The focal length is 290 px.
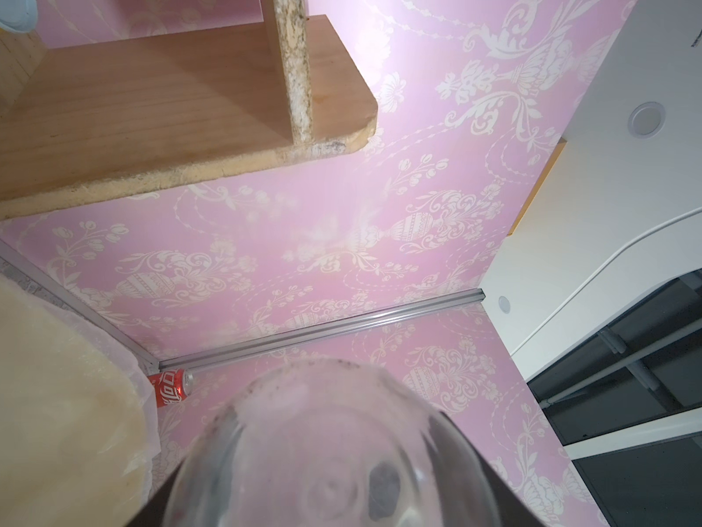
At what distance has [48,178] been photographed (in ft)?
0.546

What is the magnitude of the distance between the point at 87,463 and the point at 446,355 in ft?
2.675

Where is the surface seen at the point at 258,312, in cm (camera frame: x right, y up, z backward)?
(-23.8, -11.7, -74.0)

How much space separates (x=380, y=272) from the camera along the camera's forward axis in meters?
0.751

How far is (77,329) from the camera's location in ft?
0.546

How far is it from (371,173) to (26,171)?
1.410ft

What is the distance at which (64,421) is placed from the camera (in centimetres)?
19.3

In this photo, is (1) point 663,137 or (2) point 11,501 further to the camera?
(1) point 663,137

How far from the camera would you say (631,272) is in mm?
1610

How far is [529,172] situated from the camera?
0.628 metres

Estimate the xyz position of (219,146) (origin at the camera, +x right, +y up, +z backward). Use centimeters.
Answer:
(-8.5, 7.1, -18.5)

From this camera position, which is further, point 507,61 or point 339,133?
point 507,61

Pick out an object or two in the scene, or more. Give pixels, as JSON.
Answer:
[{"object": "jar", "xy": [326, 451]}]

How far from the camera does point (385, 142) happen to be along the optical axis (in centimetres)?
47.9

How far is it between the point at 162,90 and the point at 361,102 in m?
0.156

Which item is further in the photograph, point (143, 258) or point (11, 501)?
point (143, 258)

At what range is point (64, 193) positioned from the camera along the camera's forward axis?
165 millimetres

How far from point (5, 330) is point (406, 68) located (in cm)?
45.9
